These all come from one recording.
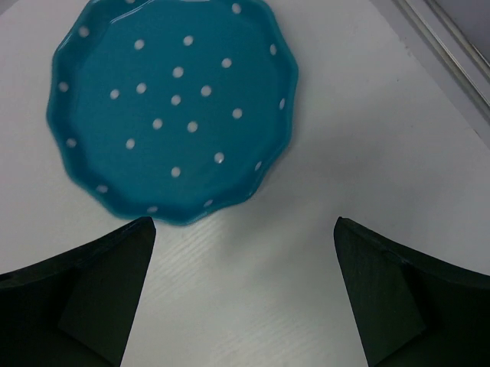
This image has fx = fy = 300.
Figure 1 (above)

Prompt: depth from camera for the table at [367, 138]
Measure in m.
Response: The depth is 0.227 metres.

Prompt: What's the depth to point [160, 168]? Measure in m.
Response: Around 0.239 metres.

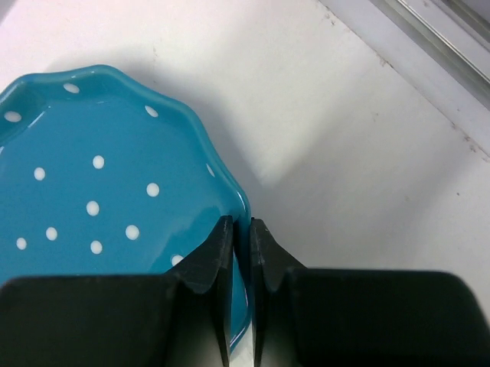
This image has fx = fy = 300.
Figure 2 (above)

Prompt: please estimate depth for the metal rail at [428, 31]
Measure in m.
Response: About 0.140 metres from the camera.

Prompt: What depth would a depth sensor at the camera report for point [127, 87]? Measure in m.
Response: It's about 0.149 metres away.

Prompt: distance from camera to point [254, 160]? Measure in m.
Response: Its depth is about 0.155 metres.

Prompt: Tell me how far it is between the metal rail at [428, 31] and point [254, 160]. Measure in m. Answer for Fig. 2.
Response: I get 0.102 metres.

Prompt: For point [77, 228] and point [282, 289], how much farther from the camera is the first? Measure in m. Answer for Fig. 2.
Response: 0.133 metres, approximately.

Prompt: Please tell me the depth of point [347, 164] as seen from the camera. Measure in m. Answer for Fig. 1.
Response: I'd estimate 0.228 metres.

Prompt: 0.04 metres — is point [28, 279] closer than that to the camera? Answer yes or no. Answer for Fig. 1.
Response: No.

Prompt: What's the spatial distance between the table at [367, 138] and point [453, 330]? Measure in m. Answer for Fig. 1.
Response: About 0.183 metres apart.

